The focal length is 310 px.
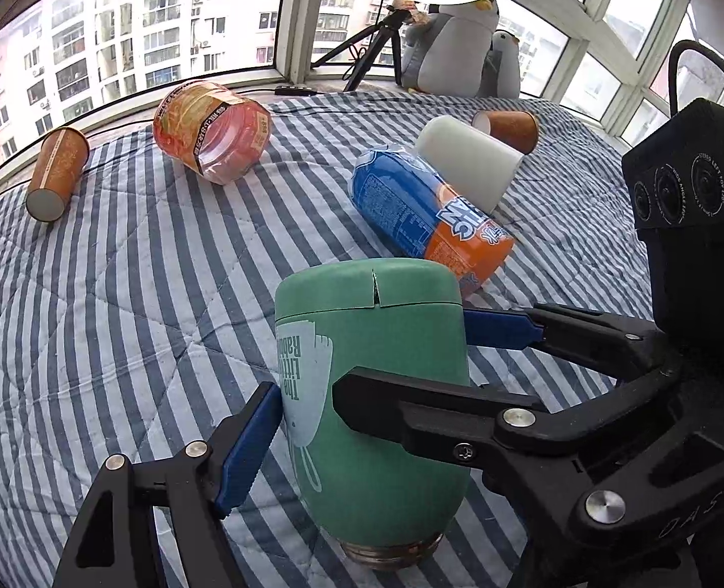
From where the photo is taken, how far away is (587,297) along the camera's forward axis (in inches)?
10.16

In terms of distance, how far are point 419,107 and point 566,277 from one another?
357 mm

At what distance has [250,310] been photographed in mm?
191

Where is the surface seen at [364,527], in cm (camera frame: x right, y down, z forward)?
(0.0, 7.9, 8.4)

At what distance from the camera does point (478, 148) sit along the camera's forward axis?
0.826 feet

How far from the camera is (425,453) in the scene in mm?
64

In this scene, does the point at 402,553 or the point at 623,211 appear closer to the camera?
the point at 402,553

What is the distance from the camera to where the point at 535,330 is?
0.420ft

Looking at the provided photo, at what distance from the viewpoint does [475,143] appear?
253 mm

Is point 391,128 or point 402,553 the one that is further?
point 391,128

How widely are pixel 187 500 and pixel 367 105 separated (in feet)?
1.593

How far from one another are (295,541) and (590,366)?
0.164m

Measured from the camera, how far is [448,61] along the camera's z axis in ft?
1.536

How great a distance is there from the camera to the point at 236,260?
211 mm

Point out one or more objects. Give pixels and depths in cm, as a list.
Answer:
- striped bedspread (124, 285): 18.1 cm
- cup (376, 310): 9.5 cm

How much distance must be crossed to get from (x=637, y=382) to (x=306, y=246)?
0.216 meters

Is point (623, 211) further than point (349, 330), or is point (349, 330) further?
point (623, 211)

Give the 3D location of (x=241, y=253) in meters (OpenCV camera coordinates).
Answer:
(-0.089, -0.030, 0.215)
